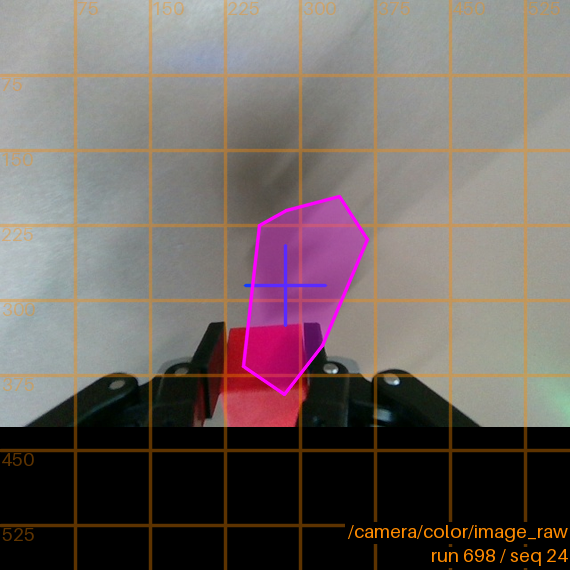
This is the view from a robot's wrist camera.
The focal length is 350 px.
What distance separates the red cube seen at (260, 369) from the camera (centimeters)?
13.8 centimetres
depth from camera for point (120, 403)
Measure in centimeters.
10.2 centimetres
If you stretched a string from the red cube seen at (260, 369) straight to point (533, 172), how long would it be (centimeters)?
17.3 centimetres
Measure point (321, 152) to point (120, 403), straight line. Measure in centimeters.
12.2 centimetres
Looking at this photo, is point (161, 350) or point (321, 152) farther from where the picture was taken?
point (161, 350)
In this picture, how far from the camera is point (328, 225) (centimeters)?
17.7 centimetres
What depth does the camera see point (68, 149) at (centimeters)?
14.0 centimetres
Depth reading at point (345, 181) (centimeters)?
16.7 centimetres
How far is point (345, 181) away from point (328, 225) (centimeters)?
2.5 centimetres
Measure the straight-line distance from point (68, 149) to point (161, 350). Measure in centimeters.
12.0 centimetres
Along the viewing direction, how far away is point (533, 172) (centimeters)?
18.3 centimetres
